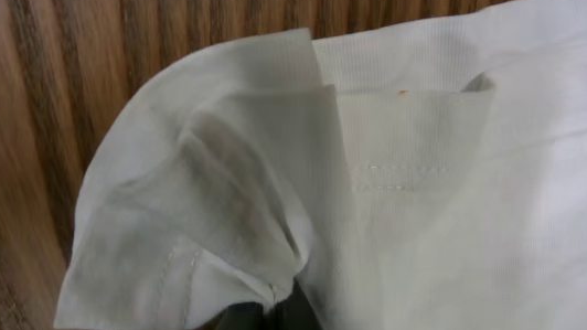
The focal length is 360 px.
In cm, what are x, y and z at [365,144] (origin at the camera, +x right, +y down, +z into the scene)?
(1.7, -0.5, 8.6)

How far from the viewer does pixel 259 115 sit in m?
0.077

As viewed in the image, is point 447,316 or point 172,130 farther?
point 447,316

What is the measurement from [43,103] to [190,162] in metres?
0.031

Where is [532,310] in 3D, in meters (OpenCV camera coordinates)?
(0.080, 0.049, 0.123)

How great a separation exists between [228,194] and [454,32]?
63 millimetres

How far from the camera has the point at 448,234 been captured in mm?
102

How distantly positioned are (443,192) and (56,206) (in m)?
0.093

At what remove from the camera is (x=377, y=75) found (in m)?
0.082

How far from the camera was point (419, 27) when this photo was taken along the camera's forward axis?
0.081 m

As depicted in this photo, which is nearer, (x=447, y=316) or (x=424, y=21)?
(x=424, y=21)

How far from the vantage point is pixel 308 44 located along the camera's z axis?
7.6cm

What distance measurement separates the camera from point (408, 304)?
10.8 cm

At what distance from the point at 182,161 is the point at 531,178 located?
93mm

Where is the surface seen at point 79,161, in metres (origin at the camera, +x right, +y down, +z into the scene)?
(-0.045, -0.001, 0.073)

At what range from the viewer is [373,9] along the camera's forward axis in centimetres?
7.9

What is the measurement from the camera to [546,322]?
12.8 centimetres

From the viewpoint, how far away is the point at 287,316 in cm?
7.0

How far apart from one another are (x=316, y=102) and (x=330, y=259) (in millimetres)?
40
